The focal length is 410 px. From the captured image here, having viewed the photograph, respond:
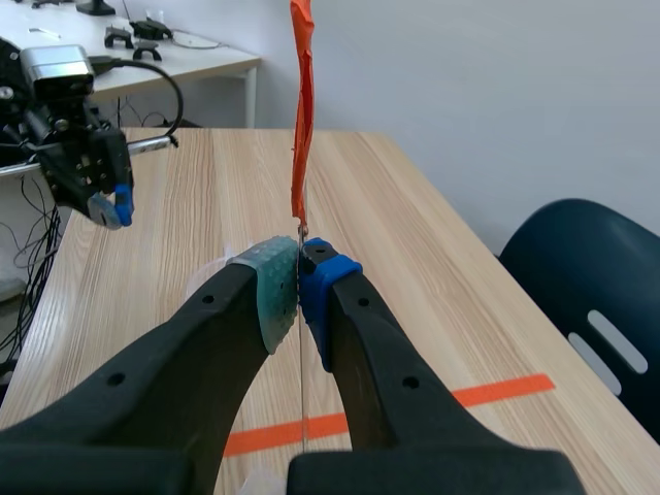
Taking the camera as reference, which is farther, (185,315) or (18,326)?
(18,326)

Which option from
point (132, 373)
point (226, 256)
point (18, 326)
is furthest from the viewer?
point (18, 326)

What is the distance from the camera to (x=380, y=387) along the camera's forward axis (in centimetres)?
6.5

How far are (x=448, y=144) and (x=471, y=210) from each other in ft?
0.628

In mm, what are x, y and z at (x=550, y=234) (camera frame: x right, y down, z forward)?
(346, -17, 650)

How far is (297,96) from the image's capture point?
1262mm

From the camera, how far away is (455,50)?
93.9 centimetres

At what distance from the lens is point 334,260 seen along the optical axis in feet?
0.354

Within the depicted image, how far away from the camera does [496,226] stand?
1082 millimetres

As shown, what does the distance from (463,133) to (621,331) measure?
2.032 ft

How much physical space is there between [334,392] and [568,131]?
81.0cm

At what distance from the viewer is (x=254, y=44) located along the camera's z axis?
1266mm

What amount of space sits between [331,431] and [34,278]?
1201 mm

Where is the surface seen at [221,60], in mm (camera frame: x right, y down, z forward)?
(-346, -555, 1200)

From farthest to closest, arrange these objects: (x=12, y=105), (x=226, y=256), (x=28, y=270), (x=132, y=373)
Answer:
(x=28, y=270) → (x=226, y=256) → (x=12, y=105) → (x=132, y=373)

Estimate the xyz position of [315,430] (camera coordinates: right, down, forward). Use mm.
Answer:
(-20, 170, 368)

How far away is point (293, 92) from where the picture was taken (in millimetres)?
1263

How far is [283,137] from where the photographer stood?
85.0 centimetres

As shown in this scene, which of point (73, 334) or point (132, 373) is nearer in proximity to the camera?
point (132, 373)

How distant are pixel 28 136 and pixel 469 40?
888 millimetres

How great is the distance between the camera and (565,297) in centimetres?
61.7

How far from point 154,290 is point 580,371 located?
507 mm

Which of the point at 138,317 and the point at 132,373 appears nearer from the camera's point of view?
the point at 132,373
